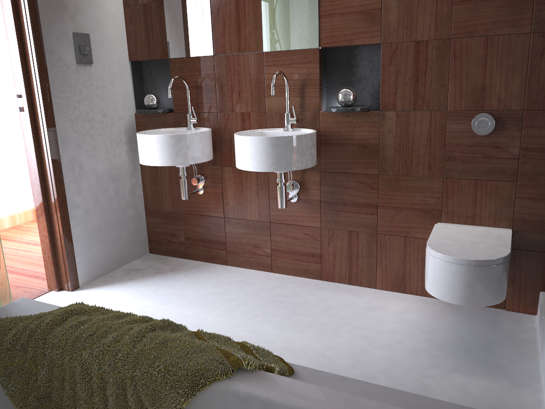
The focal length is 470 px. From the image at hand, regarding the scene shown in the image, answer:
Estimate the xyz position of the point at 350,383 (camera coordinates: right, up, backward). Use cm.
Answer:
(17, -40, -105)

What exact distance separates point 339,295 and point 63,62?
1.93 m

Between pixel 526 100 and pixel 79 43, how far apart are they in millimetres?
2262

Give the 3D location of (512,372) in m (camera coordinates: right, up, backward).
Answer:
(0.92, -0.64, -1.81)

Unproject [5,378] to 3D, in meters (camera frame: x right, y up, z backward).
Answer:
(-0.66, -0.43, -1.17)

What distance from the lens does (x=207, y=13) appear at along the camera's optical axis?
8.60 feet

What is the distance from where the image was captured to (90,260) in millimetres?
2789

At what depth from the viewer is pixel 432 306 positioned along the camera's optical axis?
236 centimetres

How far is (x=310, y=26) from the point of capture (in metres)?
2.38

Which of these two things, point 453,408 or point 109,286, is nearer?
point 453,408

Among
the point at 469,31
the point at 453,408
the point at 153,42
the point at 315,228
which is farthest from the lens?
the point at 153,42

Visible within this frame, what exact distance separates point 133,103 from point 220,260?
1.14 metres

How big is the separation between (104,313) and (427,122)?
167cm

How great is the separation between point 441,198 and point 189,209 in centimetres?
152

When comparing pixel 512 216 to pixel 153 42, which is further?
pixel 153 42

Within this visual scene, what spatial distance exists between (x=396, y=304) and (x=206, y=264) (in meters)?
1.23

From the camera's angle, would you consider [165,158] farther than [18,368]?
Yes

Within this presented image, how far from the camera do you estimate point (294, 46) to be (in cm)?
244

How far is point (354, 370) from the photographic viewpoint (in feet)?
6.10

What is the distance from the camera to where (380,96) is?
7.60 feet

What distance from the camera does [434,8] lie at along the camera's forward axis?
6.96ft

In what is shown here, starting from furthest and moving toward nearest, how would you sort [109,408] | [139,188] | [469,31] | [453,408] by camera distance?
[139,188] > [469,31] > [109,408] > [453,408]

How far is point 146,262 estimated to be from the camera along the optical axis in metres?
3.09
